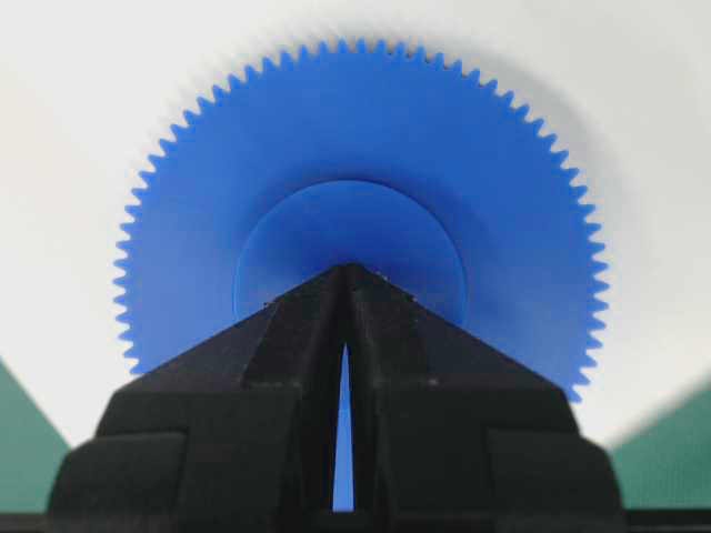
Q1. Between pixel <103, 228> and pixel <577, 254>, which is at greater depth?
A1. Of pixel <103, 228> and pixel <577, 254>, the one sitting further away is pixel <103, 228>.

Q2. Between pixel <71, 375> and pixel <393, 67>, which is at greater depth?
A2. Of pixel <71, 375> and pixel <393, 67>, the one sitting further away is pixel <71, 375>.

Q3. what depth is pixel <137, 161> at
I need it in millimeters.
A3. The distance from the camera to pixel <137, 161> is 194 mm.

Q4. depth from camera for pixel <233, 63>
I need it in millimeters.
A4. Pixel <233, 63> is at a depth of 183 mm.

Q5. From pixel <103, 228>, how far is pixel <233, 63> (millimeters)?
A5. Pixel <103, 228> and pixel <233, 63> are 59 mm apart.

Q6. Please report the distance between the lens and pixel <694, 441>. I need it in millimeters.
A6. The distance between the lens and pixel <694, 441> is 193 mm.

